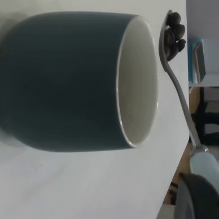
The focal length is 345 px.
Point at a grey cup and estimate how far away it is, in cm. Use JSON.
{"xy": [62, 81], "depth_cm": 19.4}
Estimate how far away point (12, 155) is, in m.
0.25
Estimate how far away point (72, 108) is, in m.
0.20
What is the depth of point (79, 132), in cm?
20.3
